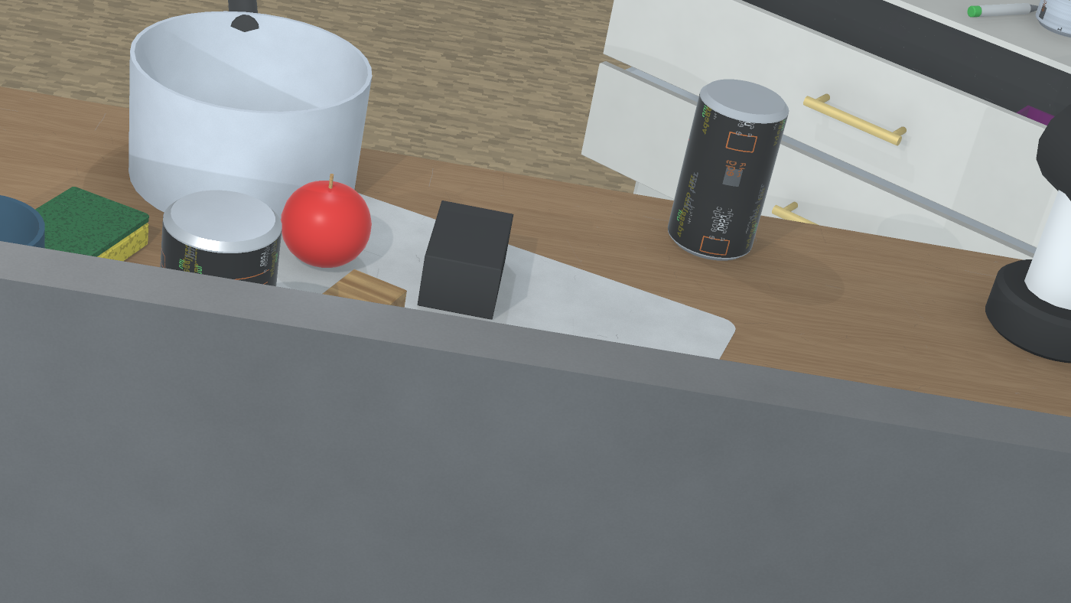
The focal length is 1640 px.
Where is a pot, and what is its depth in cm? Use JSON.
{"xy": [249, 79], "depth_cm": 126.0}
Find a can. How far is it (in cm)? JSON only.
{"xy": [727, 169], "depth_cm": 118.5}
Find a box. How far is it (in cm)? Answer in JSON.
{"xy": [465, 260], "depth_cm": 108.6}
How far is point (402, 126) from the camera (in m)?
2.913
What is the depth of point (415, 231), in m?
1.189
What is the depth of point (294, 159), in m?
1.126
